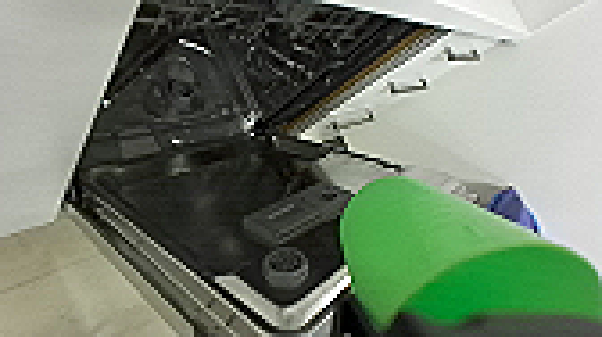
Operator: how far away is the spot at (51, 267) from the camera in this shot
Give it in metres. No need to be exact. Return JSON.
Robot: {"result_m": 0.78}
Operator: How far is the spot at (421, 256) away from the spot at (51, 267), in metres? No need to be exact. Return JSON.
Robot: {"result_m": 0.95}
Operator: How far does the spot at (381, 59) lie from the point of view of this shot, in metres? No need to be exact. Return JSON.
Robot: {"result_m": 0.76}
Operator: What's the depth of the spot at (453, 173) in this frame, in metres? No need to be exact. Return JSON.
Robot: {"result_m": 1.21}
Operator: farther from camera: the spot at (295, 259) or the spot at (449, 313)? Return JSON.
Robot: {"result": "spot at (295, 259)"}
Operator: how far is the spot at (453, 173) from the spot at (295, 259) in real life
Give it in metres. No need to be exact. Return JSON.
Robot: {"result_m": 1.02}
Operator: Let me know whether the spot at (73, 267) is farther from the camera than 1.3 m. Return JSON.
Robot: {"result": false}
